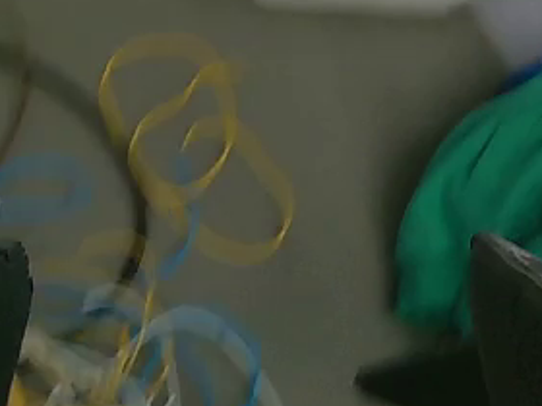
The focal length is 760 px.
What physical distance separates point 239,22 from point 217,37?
0.027 m

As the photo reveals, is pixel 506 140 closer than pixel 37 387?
No

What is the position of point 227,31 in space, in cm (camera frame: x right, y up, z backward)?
(-3.5, 13.7, -59.5)

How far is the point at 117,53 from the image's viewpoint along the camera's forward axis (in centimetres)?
54.0

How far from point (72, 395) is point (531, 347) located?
0.366 metres

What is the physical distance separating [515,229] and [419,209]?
68 millimetres

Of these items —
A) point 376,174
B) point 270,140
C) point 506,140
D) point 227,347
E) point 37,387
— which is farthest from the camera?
point 376,174

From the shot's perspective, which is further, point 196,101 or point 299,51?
point 299,51

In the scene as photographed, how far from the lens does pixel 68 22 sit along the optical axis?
53.0 centimetres

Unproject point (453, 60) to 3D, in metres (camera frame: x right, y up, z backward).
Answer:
(0.171, 0.134, -0.712)

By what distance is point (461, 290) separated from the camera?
53.6 centimetres

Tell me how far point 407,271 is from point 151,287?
18.4cm

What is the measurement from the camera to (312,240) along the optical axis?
1.836 feet

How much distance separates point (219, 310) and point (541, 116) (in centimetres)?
25.7

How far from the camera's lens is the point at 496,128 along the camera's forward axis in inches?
21.84

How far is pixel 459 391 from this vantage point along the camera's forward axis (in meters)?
0.317

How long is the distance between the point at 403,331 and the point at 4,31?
0.356 m

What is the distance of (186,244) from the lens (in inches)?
20.08

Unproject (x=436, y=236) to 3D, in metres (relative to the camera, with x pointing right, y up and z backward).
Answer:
(0.116, -0.023, -0.540)

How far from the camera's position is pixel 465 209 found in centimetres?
53.4

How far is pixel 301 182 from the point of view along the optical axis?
0.575 meters

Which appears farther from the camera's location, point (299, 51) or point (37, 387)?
point (299, 51)

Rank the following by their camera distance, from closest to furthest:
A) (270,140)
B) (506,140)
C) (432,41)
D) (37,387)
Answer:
(37,387)
(506,140)
(270,140)
(432,41)
